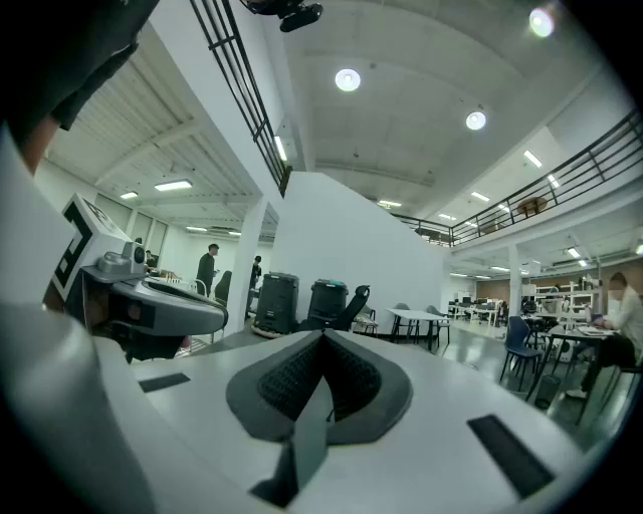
depth of the spot at (x=358, y=232) Roughly 3.17 m
Depth-wise, how much farther is the spot at (x=415, y=162) than the spot at (x=333, y=308)? Roughly 2.75 m
Is the spot at (x=415, y=315) set back farther from the camera than the spot at (x=190, y=307)? Yes
Depth estimate for the spot at (x=256, y=142), please. Roughly 2.02 m
The spot at (x=264, y=283) is how far from the camera? Roughly 2.32 m
Taking depth into account, what's the distance between the spot at (x=264, y=283) and the spot at (x=333, y=308)? Roughly 1.14 m
